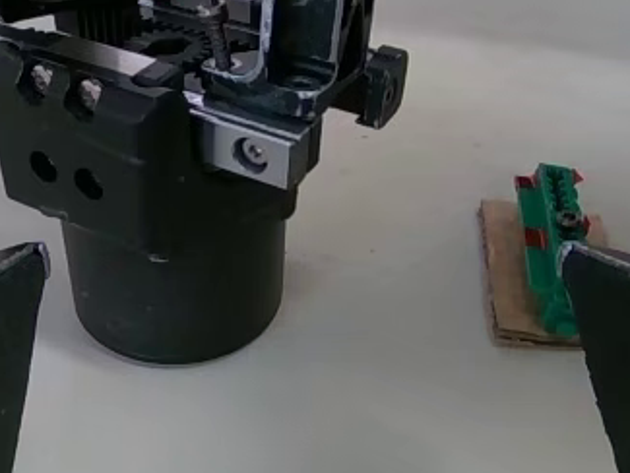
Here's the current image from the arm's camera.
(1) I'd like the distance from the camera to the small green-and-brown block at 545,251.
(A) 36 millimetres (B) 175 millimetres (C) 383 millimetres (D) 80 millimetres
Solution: B
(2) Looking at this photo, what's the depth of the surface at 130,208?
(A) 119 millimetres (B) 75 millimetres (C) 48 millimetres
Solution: A
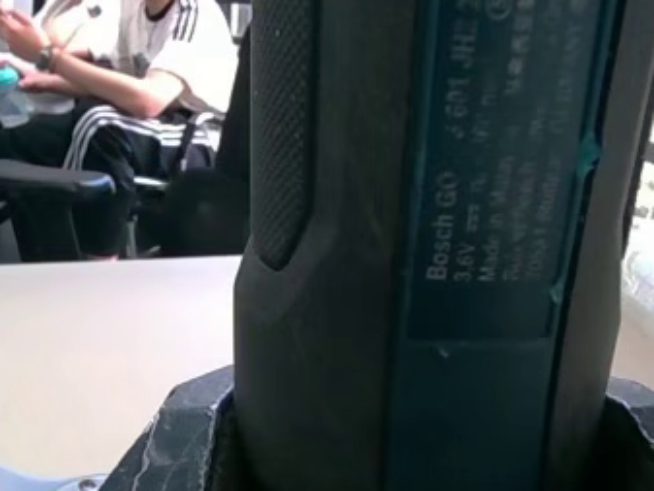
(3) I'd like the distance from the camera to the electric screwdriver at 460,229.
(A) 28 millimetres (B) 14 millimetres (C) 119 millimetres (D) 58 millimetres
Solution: D
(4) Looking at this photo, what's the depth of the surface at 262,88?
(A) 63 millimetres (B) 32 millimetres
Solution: A
